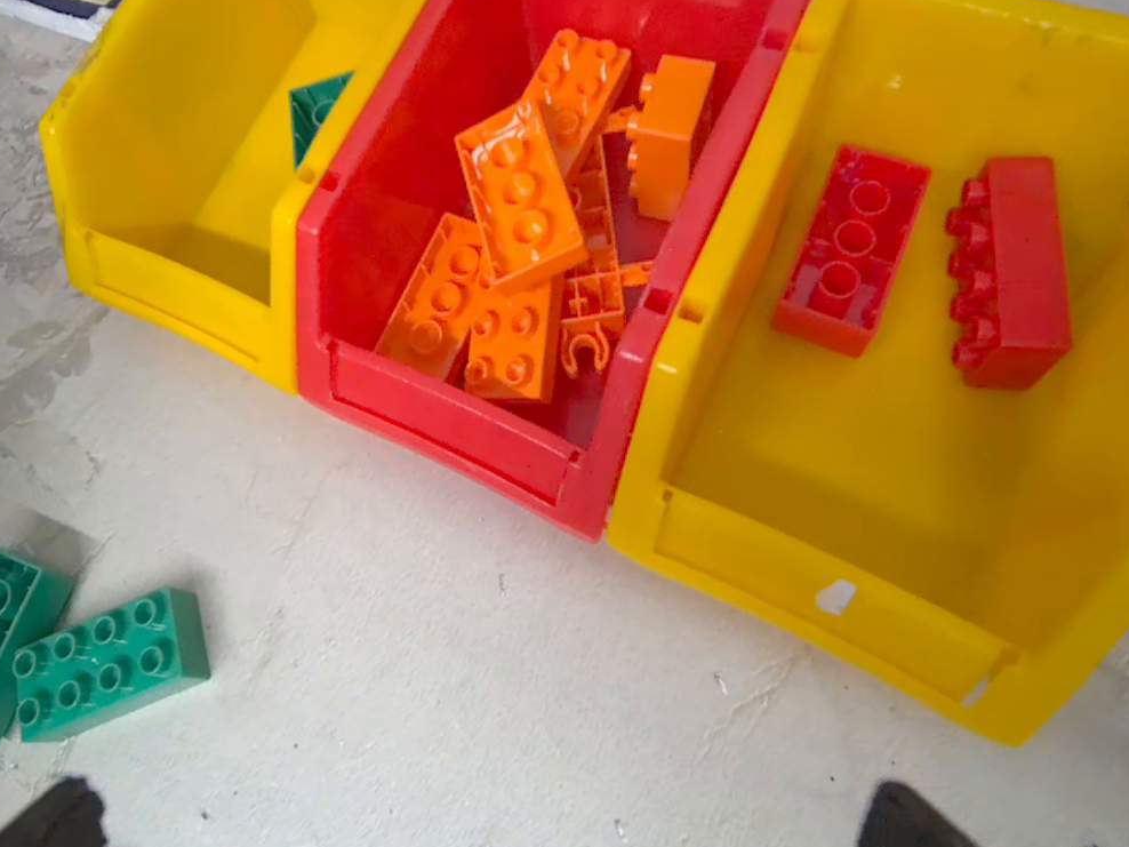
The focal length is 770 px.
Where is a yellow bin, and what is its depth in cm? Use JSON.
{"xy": [946, 527], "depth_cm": 24.7}
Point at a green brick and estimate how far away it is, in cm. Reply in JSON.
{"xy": [9, 604], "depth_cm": 28.9}
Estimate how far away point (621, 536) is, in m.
0.235
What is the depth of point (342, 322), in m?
0.271
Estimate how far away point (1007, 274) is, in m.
0.238
